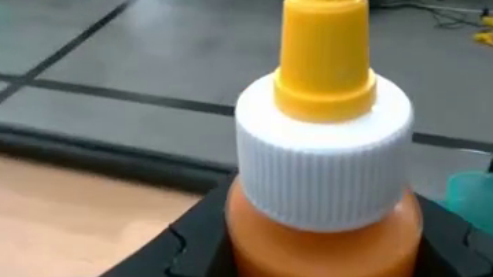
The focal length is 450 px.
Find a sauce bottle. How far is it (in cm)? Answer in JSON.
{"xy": [320, 211], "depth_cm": 6.6}
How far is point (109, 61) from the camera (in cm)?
219.7
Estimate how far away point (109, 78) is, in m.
2.06
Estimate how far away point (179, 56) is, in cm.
225.5
